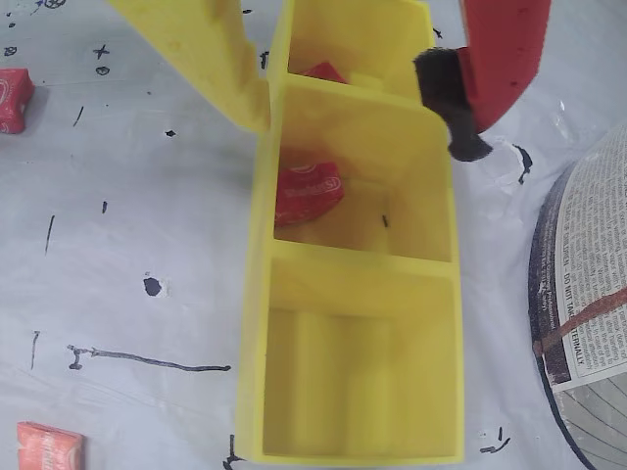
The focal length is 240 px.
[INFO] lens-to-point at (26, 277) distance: 0.18 m.
